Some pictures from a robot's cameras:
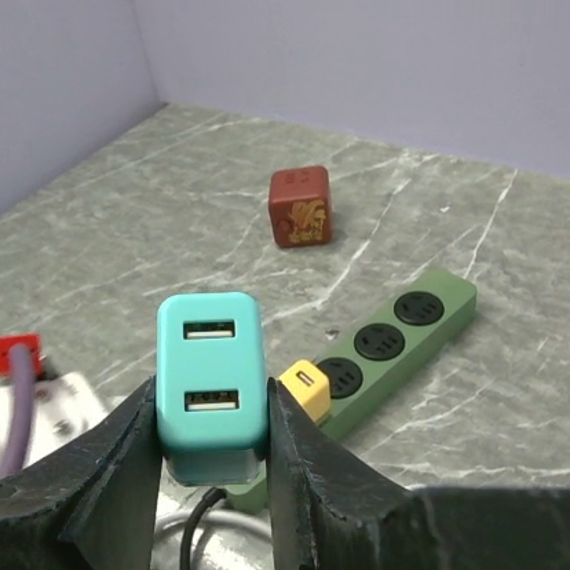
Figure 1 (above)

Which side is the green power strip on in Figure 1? Right.
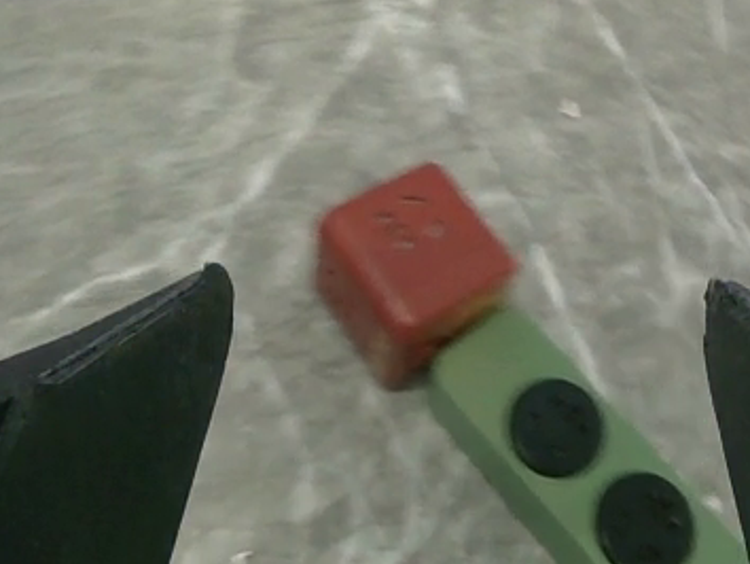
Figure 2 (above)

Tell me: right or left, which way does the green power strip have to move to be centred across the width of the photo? Left.
